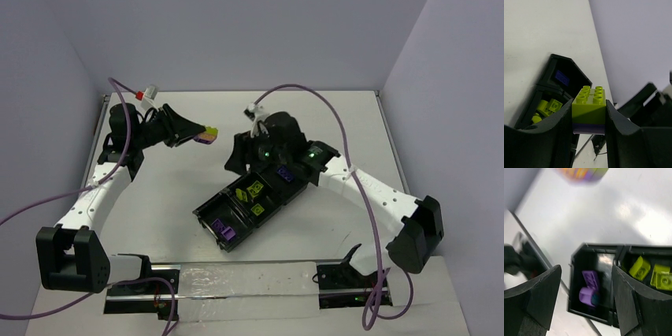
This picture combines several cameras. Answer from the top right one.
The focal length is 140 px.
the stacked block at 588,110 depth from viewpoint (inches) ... 4.8
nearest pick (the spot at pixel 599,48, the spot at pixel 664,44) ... spot at pixel 664,44
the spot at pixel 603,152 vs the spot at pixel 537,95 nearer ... spot at pixel 537,95
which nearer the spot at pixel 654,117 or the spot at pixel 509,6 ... spot at pixel 654,117
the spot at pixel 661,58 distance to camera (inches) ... 27.9
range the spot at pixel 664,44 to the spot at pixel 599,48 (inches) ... 13.8
